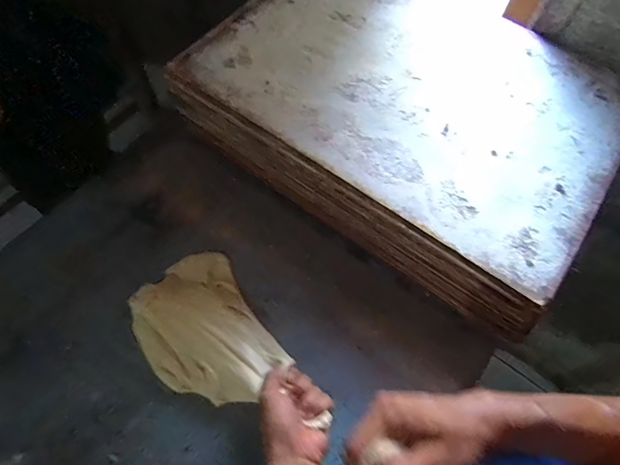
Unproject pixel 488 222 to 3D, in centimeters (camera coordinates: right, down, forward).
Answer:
(21.8, -1.2, 50.2)

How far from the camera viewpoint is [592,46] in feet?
2.113

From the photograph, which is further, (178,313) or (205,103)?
(205,103)

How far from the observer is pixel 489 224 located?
0.501 meters

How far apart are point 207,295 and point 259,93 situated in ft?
0.953

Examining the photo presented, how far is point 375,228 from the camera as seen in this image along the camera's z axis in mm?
545

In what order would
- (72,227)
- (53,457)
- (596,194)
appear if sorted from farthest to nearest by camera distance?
(72,227), (596,194), (53,457)

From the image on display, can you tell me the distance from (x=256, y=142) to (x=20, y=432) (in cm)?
45.7

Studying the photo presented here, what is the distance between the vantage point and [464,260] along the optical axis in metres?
0.481

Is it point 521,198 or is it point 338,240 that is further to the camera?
point 338,240

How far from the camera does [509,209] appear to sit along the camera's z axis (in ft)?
1.681

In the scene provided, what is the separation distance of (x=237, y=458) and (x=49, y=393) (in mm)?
239

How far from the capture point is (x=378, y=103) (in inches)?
22.94

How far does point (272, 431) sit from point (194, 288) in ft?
0.723

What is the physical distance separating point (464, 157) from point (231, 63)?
359 millimetres

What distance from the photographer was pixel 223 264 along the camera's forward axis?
58.8 centimetres

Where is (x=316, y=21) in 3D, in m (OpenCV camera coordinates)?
(0.011, -0.341, 0.664)

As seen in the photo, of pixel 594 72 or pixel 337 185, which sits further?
pixel 594 72

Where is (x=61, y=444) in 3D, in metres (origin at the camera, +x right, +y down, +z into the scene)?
(-0.290, 0.247, 0.479)

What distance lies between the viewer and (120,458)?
479 mm

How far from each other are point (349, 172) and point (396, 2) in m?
0.359

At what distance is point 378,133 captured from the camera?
0.555 m

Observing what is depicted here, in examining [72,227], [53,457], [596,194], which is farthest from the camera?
[72,227]
